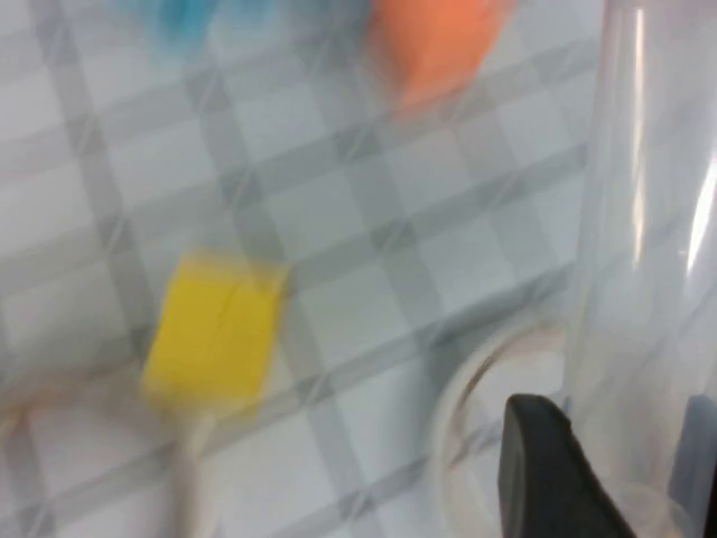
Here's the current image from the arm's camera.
Depth check: which is nearer the camera, the yellow cube seen at (x=213, y=331) or pixel (x=168, y=159)? The yellow cube seen at (x=213, y=331) is closer.
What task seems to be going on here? Grasping a clear tube-like object
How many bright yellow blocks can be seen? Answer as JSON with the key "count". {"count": 1}
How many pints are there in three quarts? Six pints
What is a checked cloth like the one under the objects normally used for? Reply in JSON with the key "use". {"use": "covering a table"}
Give me the depth of pixel (x=251, y=281). The depth is 21.9 cm.
I'd like the distance from the camera to pixel (x=494, y=86). Depth: 29.4 cm.
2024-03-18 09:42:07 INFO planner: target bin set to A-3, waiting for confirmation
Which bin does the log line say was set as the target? The target bin was set to A-3.
